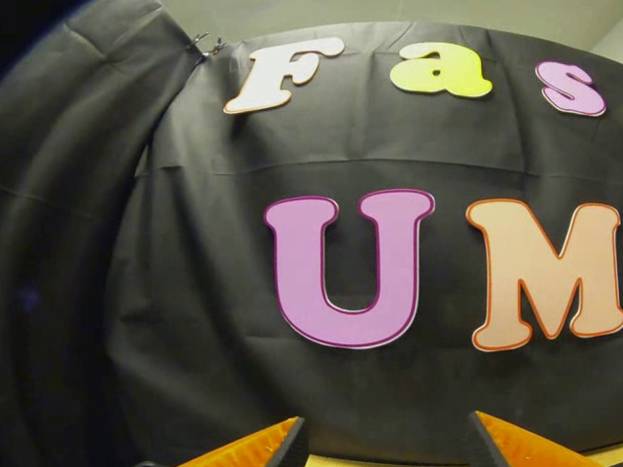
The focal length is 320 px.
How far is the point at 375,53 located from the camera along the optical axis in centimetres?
65.6

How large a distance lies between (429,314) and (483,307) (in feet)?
0.311

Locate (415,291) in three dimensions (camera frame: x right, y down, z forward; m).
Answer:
(0.166, 0.105, 0.472)

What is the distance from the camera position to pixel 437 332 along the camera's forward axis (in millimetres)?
465

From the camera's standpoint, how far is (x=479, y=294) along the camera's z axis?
1.495 feet

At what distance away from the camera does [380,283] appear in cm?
49.9

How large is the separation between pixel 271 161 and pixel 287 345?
0.415 metres

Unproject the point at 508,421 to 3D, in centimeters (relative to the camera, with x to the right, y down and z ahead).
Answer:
(33.8, 38.2, 37.6)

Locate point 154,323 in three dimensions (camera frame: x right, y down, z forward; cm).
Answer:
(-35.0, 19.6, 58.6)

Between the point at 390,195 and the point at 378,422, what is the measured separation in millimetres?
477

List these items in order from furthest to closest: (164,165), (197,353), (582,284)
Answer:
1. (164,165)
2. (197,353)
3. (582,284)

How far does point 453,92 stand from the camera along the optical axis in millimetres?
563

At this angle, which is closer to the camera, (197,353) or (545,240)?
(545,240)

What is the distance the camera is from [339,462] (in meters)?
0.485

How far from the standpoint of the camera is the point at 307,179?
0.601 m

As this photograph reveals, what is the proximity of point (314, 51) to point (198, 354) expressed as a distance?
0.860 metres

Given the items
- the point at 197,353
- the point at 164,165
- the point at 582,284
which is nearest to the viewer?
the point at 582,284

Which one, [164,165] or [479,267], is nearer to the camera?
[479,267]

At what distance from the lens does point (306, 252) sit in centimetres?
56.5

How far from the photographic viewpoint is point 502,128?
0.516 metres

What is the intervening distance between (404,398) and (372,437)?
124mm

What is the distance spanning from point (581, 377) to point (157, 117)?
45.44 inches
